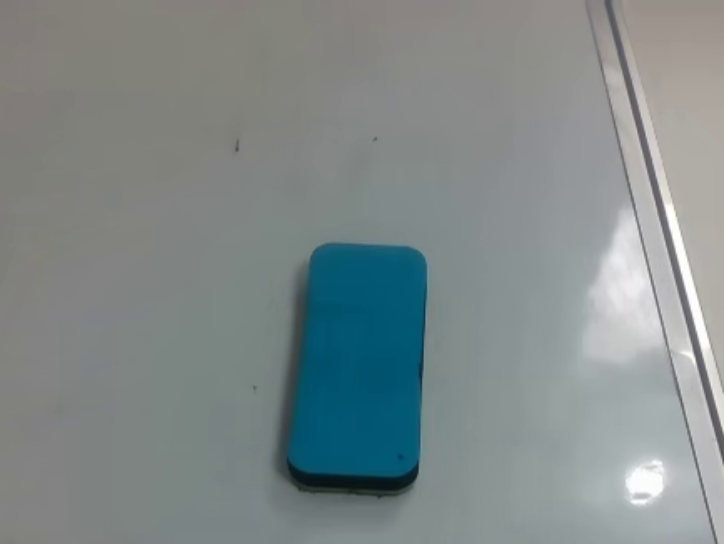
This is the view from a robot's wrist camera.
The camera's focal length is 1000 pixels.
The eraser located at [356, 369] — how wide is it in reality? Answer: Approximately 5.0 centimetres
